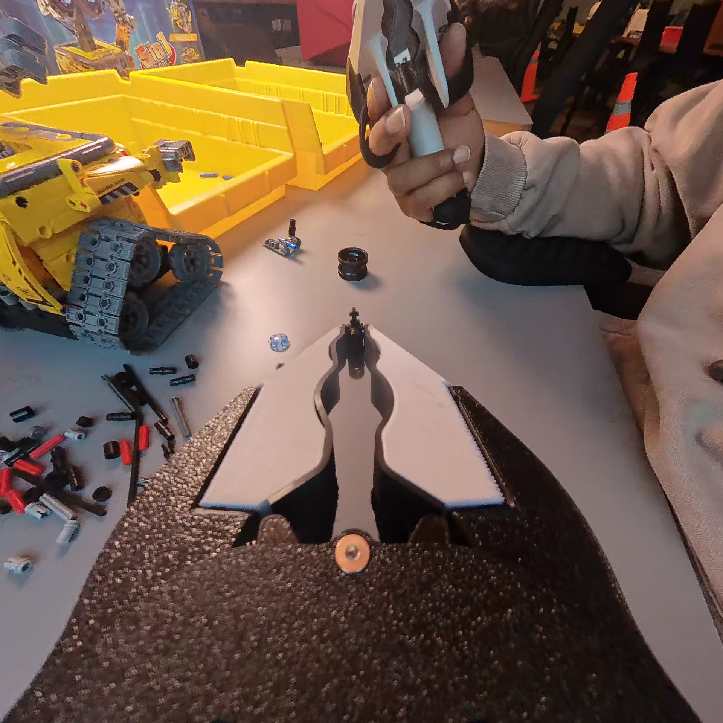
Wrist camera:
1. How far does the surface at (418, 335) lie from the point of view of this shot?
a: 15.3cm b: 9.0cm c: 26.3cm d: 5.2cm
c
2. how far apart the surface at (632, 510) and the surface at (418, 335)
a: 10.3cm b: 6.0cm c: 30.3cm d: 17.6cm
d
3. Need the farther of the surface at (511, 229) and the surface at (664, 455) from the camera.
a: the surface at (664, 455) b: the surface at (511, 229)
b
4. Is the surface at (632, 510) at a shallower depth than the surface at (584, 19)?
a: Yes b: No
a
